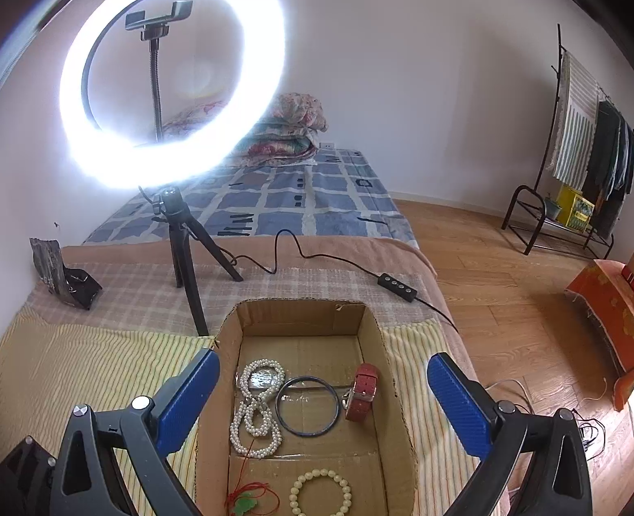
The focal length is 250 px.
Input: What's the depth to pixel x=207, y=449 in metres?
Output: about 0.156 m
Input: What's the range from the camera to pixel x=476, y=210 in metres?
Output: about 1.610 m
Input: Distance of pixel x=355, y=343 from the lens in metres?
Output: about 0.309 m
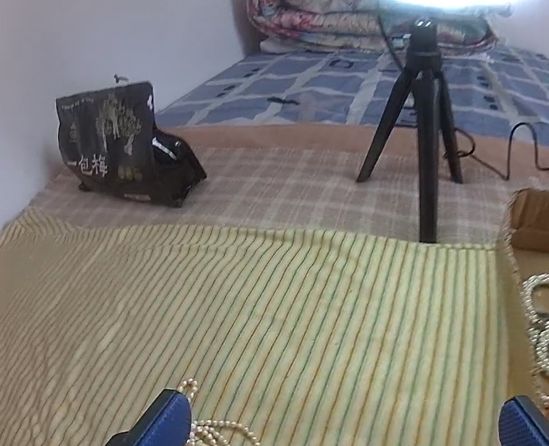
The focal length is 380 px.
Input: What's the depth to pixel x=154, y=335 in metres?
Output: about 0.288 m
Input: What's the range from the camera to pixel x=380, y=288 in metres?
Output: about 0.285 m
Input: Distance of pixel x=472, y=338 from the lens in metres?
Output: about 0.233 m
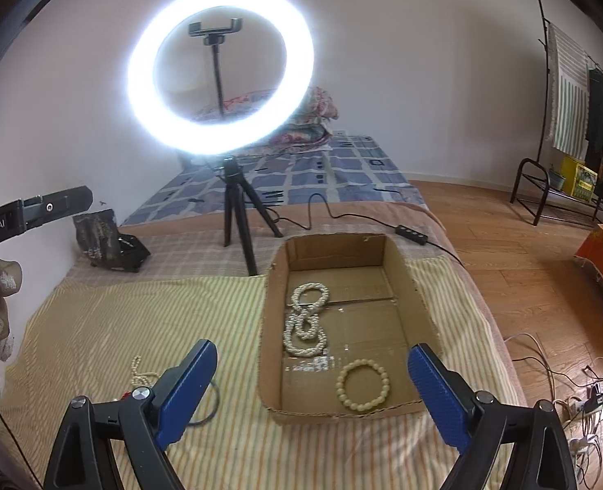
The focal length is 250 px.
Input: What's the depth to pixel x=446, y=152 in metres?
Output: about 1.470 m
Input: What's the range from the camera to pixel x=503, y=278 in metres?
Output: about 0.777 m
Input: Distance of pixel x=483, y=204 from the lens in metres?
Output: about 1.303 m
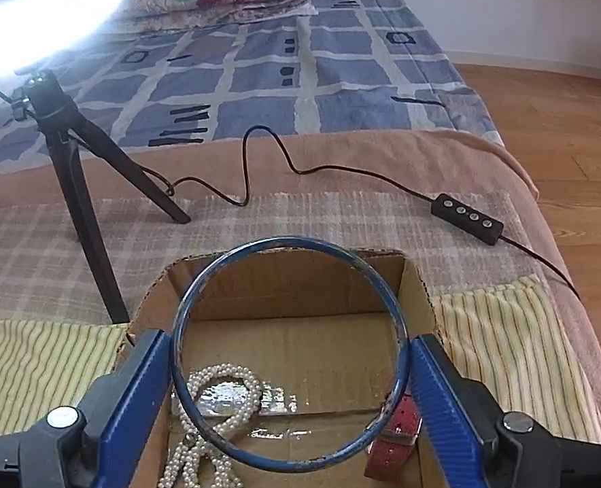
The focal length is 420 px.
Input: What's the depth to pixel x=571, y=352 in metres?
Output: about 0.252 m
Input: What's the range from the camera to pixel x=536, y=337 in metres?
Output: about 0.265 m
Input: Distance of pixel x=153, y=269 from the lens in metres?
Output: about 0.353 m
